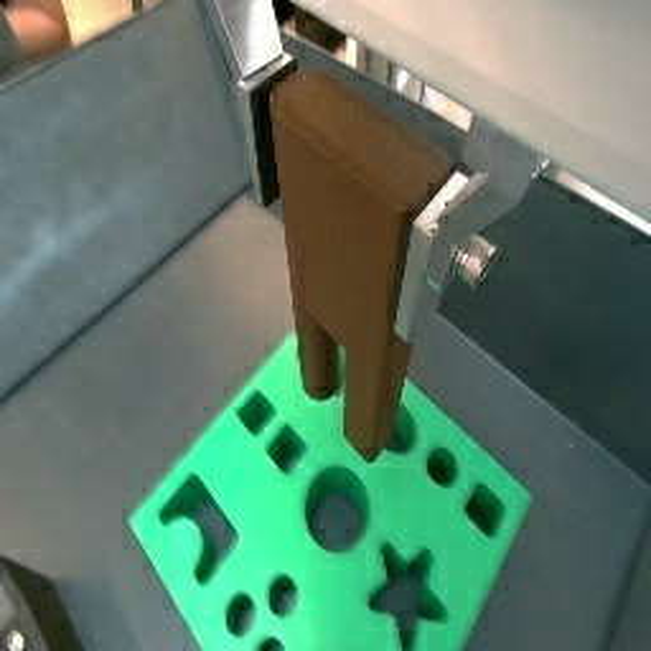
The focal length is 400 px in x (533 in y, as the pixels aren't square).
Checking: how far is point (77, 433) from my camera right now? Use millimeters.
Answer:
409 millimeters.
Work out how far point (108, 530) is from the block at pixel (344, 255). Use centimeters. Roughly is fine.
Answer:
34 centimeters.
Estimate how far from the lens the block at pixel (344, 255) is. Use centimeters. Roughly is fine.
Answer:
14 centimeters.
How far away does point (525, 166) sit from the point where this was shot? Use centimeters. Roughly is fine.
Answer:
9 centimeters.
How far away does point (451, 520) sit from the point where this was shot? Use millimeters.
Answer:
310 millimeters.
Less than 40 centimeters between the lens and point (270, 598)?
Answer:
Yes.
